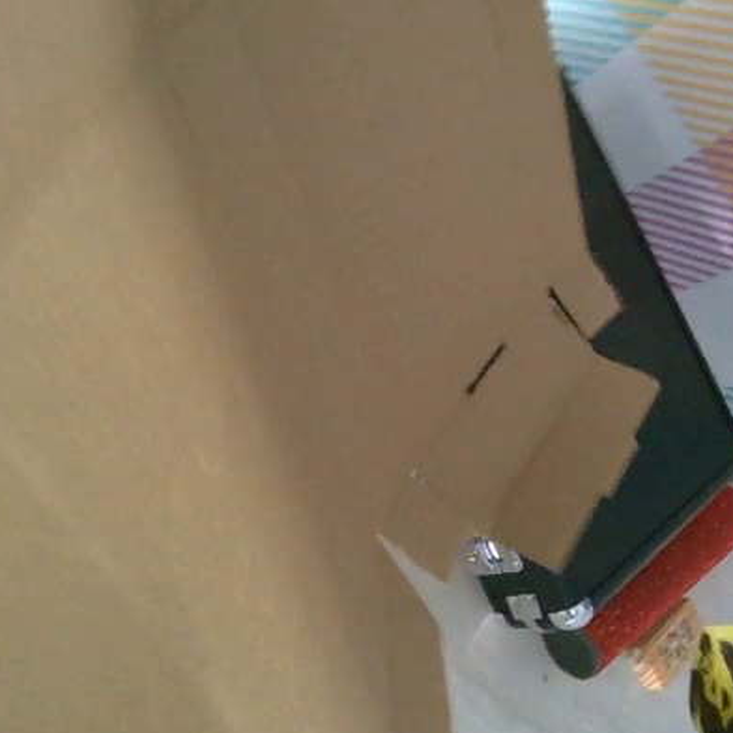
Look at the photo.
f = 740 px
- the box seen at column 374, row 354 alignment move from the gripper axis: left 0.9cm; down 5.4cm
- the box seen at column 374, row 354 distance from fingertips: 23.0cm
